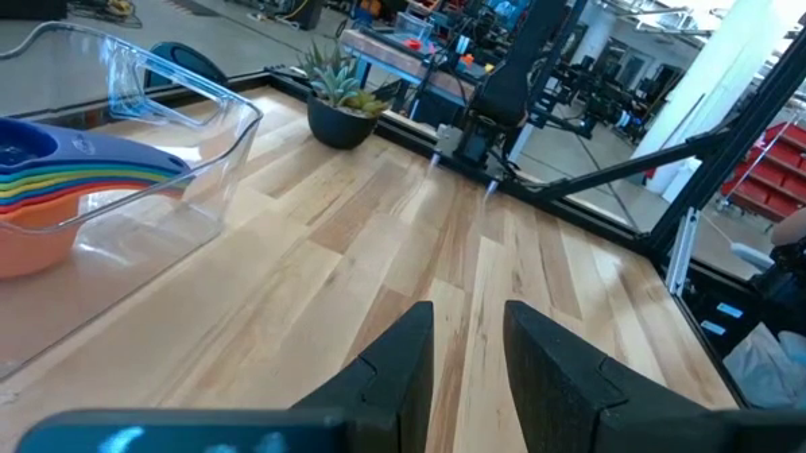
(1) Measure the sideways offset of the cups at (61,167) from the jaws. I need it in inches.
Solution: left 8.8 inches
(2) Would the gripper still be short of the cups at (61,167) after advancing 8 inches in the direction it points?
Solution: no
